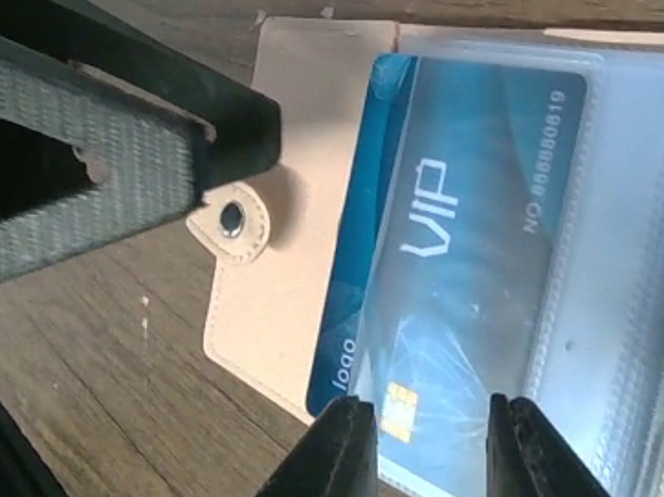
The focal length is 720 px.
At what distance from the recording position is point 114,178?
12.1 cm

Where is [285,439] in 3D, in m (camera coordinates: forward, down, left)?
(0.205, 0.052, 0.012)

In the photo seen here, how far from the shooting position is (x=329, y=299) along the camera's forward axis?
0.17 meters

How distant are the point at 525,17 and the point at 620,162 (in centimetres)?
4.7

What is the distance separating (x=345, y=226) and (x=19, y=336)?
0.799ft

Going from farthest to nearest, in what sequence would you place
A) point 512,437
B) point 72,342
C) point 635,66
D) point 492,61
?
point 72,342
point 492,61
point 635,66
point 512,437

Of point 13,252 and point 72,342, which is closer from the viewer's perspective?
point 13,252

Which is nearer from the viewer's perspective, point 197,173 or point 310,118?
point 197,173

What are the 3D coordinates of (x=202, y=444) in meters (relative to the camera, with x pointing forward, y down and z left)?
(0.236, 0.061, 0.039)

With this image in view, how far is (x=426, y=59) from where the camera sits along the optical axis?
15.0cm

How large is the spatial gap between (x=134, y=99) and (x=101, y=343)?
0.19 m

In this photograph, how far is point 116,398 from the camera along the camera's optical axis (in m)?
0.28

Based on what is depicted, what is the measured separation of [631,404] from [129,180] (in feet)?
0.30

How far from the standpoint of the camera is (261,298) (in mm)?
207

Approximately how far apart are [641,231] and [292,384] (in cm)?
10.7

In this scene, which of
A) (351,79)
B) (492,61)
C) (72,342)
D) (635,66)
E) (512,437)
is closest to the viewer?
(512,437)

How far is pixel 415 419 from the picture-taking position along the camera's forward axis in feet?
0.50

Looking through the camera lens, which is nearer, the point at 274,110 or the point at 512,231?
the point at 512,231

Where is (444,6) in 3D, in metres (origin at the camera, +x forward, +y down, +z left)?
(0.166, -0.058, -0.027)

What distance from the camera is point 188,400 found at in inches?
9.59

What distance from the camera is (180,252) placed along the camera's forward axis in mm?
251

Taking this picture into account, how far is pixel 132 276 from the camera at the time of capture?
276mm

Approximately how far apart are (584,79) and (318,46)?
0.09 metres
